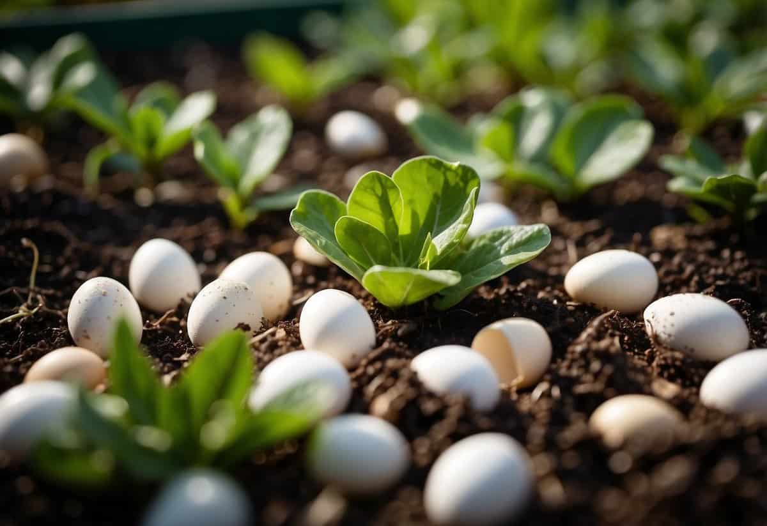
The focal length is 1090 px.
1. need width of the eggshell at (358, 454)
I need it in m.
0.046 m
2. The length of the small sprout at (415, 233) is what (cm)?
14.0 cm
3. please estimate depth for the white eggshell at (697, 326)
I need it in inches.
22.3 in
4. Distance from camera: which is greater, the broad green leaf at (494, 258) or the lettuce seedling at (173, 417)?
the broad green leaf
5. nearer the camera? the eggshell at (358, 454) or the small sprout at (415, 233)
the eggshell
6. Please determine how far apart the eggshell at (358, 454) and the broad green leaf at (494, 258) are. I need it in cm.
15.9 cm
